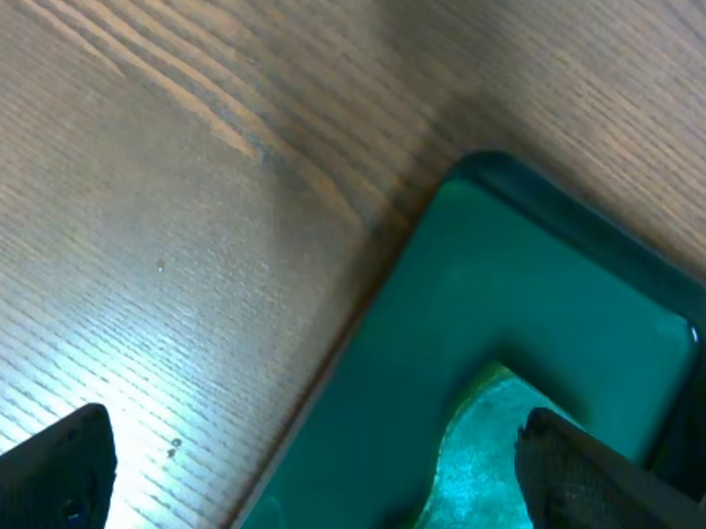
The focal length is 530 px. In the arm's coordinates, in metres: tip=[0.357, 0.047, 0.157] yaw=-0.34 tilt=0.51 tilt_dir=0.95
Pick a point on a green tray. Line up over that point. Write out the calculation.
Green tray: at (317, 434)
Spot straight below the gripper: (262, 329)
Gap right in the image ≈ 0.027 m
Gap up in the image ≈ -0.051 m
Image right, in the arm's axes = (cos(yaw), sin(yaw)) = (cos(-0.34), sin(-0.34)) = (0.943, -0.333)
Image up, in the arm's axes = (-sin(yaw), cos(yaw)) = (0.333, 0.943)
Move = gap right × image right + gap up × image up = 0.027 × (0.943, -0.333) + (-0.051) × (0.333, 0.943) = (0.008, -0.057) m
New position = tip + move = (0.357, 0.047) + (0.008, -0.057) = (0.365, -0.010) m
Length of the move = √(0.008² + (-0.057)²) = 0.058 m
Already lined up (within 0.02 m)? 0.058 ≥ 0.02, so no
